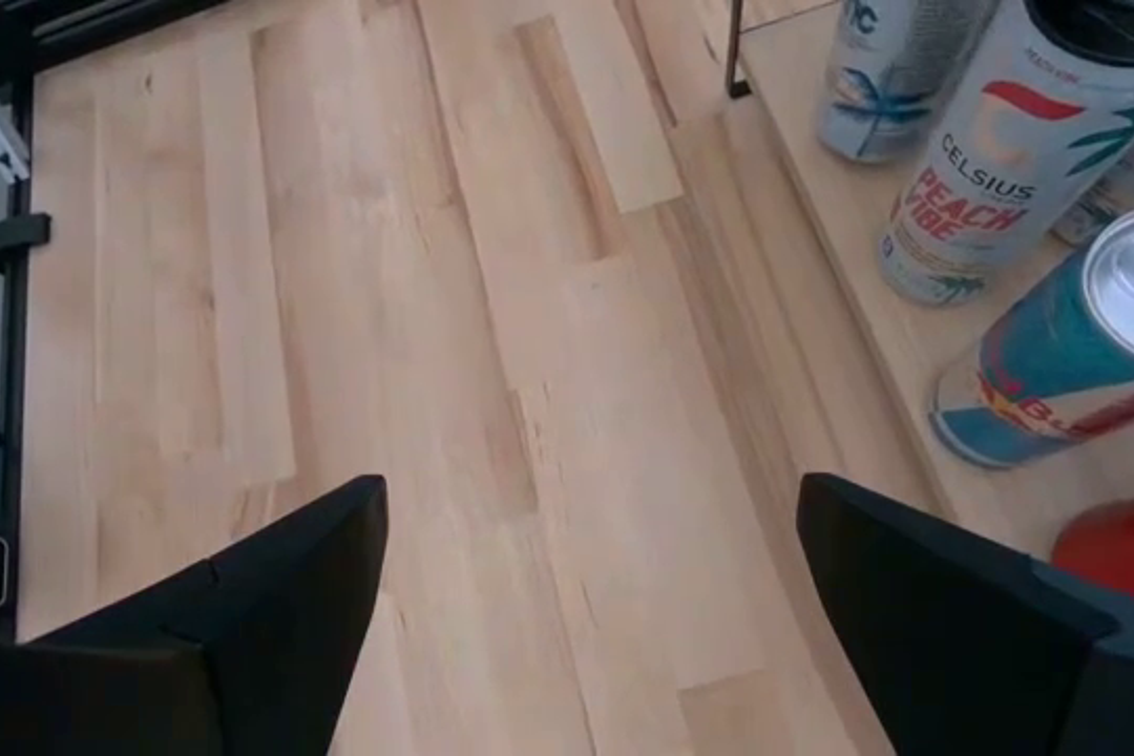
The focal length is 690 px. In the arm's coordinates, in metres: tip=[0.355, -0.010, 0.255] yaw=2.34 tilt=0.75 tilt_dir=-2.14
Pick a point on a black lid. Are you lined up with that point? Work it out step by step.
Black lid: at (1122, 32)
Where the gripper would land if lowered straight down: (666, 599)
Error right in the image ≈ 0.141 m
Error up in the image ≈ 0.134 m
Image right, in the arm's axes = (cos(yaw), sin(yaw)) = (cos(2.34), sin(2.34)) = (-0.696, 0.718)
Image up, in the arm's axes = (-sin(yaw), cos(yaw)) = (-0.718, -0.696)
Move = error right × image right + error up × image up = 0.141 × (-0.696, 0.718) + 0.134 × (-0.718, -0.696) = (-0.194, 0.008) m
Goal = tip + move = (0.355, -0.010) + (-0.194, 0.008) = (0.161, -0.002) m
Length of the move = √((-0.194)² + 0.008²) = 0.194 m
Lined up (within 0.02 m)? 0.194 ≥ 0.02, so no
